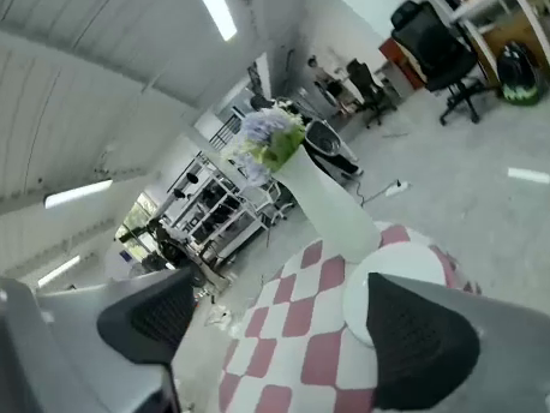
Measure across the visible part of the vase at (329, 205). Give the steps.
True size ≈ 8.0 cm
Endpoints: (312, 223), (345, 191)
Size in pixels = √((345 − 312)² + (223 − 191)²) = 46 px
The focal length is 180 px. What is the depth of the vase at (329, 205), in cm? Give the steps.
Depth = focal length × true size ÷ size in pixels = 180 × 8.0 ÷ 46 = 31.3 cm
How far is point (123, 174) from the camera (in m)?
2.985
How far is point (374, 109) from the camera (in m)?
2.998
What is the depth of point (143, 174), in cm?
357.3
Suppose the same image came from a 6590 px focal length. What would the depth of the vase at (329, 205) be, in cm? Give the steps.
Depth = focal length × true size ÷ size in pixels = 6590 × 8.0 ÷ 46 = 1146.1 cm
